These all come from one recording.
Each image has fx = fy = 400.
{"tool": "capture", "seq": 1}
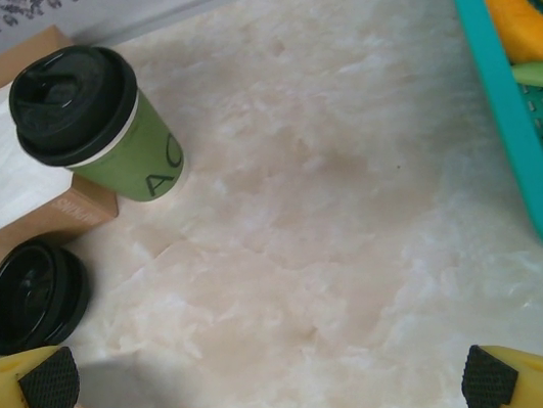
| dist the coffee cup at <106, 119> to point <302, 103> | 165 mm |
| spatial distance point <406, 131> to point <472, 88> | 59 mm |
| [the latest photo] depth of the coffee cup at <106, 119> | 247 mm |
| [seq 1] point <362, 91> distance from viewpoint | 333 mm |
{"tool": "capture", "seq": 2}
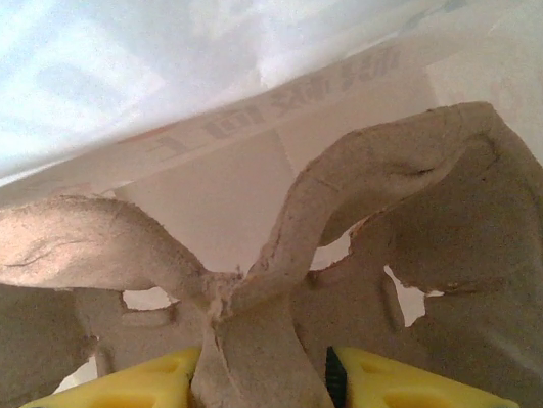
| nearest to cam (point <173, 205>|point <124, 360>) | point <124, 360> |
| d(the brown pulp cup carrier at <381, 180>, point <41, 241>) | 70 mm |
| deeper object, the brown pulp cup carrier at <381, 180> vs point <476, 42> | point <476, 42> |
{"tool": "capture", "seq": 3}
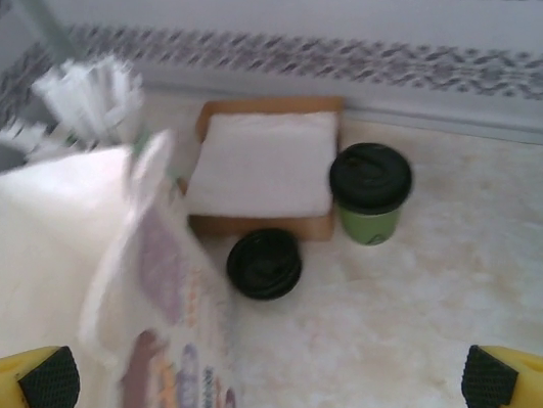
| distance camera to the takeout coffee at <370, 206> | 401 mm |
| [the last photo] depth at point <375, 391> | 405 mm |
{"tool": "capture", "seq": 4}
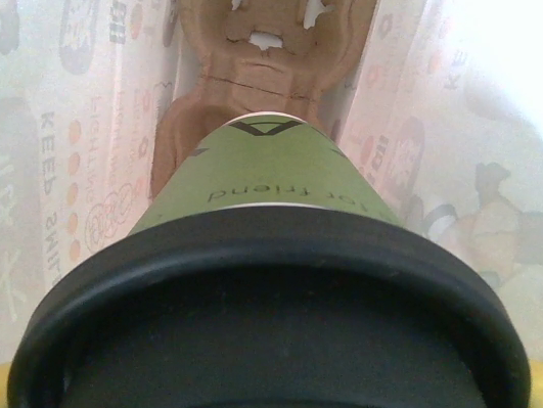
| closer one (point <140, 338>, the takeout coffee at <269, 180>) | point <140, 338> |
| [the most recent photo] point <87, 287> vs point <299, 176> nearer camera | point <87, 287> |
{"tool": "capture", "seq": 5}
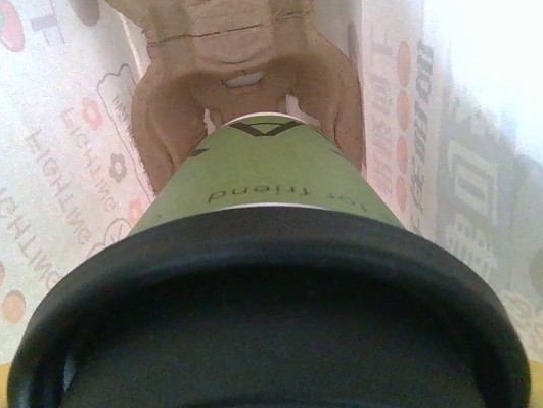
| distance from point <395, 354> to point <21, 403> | 59 mm |
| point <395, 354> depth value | 50 mm |
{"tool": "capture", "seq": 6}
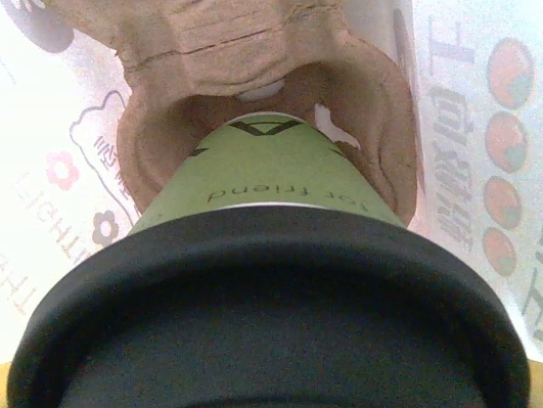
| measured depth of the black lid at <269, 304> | 58 mm |
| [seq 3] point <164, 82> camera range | 779 mm |
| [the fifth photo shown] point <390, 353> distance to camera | 49 mm |
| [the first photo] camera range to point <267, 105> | 356 mm |
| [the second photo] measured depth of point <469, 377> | 103 mm |
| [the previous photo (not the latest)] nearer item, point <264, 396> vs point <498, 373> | point <264, 396> |
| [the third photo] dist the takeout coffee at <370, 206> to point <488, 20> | 281 mm |
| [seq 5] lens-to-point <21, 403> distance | 63 mm |
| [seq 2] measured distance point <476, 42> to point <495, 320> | 117 mm |
